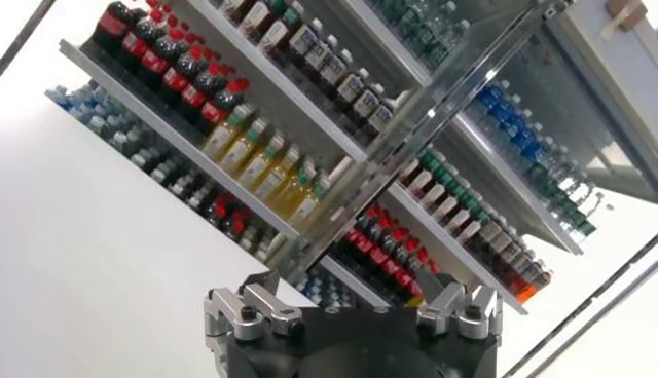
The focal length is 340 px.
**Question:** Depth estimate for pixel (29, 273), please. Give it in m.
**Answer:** 0.28 m

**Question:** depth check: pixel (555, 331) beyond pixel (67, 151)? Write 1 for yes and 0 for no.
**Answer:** 1

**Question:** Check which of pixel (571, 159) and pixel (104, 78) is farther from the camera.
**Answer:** pixel (571, 159)

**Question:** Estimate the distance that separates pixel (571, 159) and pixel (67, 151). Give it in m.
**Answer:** 1.68 m

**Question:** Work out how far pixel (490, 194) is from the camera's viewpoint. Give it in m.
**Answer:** 1.59 m

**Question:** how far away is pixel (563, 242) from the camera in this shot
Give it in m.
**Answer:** 1.43 m

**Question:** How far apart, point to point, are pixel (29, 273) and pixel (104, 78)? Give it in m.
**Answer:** 0.90 m

